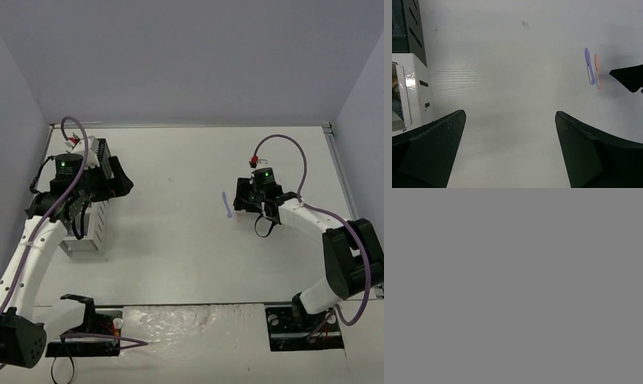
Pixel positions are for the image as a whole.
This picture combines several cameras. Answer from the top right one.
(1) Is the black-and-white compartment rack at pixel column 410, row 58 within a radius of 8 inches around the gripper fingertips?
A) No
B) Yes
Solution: B
